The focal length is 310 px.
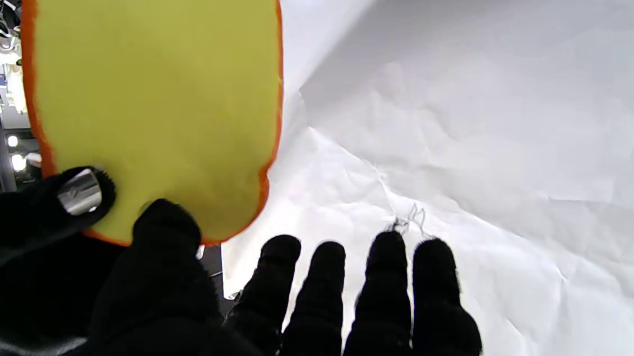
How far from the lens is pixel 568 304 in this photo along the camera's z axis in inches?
19.28

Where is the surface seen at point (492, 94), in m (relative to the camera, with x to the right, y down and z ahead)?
(0.293, -0.139, 0.535)

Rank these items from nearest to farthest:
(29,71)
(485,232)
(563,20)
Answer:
(29,71), (563,20), (485,232)

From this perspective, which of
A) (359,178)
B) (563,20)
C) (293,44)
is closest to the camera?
(563,20)

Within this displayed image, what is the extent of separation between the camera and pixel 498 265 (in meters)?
0.551

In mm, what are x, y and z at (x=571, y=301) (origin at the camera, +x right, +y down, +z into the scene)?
(394, 193, 486)

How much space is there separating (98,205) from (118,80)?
0.175 feet

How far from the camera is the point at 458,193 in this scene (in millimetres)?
586

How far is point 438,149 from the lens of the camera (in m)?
0.602

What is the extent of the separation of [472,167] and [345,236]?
0.337 m

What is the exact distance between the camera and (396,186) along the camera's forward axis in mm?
669

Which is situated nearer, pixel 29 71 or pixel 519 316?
pixel 29 71

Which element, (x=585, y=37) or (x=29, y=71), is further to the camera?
(x=585, y=37)

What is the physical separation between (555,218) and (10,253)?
621 millimetres

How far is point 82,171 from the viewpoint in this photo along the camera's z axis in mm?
113

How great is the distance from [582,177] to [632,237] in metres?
0.100

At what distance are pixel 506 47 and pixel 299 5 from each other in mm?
503

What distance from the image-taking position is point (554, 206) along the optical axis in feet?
1.621

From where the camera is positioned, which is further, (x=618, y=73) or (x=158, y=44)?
(x=618, y=73)

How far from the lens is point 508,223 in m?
0.536

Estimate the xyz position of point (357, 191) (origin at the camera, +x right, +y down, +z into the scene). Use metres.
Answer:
(0.095, 0.033, 0.732)

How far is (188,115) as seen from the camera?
5.39 inches

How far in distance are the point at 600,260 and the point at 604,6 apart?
35.4cm
